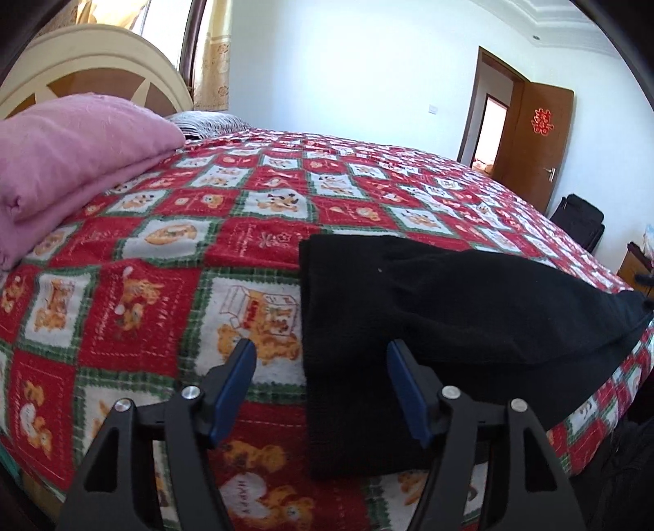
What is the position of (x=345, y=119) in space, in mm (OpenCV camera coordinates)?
(239, -1459, 1958)

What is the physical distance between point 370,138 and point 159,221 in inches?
92.47

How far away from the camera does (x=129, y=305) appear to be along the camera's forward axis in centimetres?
13.0

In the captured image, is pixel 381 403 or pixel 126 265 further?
pixel 126 265

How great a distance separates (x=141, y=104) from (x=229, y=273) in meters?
1.153

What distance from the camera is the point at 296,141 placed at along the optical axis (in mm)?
785

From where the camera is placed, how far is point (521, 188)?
6.670 feet

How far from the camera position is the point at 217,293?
15.6cm

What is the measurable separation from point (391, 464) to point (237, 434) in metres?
0.076

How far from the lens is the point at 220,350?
0.127 metres

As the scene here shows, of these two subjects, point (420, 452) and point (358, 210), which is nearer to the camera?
point (420, 452)

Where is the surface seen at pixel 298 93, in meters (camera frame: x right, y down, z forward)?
(-0.183, -1.643, 1.773)

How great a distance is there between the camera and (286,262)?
190 millimetres

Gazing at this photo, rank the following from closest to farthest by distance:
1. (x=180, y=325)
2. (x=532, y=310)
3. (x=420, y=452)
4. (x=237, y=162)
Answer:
1. (x=420, y=452)
2. (x=180, y=325)
3. (x=532, y=310)
4. (x=237, y=162)

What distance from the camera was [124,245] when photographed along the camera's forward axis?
0.170 metres

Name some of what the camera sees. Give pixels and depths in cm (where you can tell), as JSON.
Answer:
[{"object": "cream headboard", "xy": [94, 61]}, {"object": "red patterned quilt", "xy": [245, 229], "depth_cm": 22.5}, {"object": "brown door", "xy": [540, 139]}, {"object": "striped pillow", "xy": [204, 121], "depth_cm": 83.5}, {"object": "black bag", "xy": [581, 217]}]

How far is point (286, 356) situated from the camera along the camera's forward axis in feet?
0.437

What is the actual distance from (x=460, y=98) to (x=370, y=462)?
295.4 centimetres
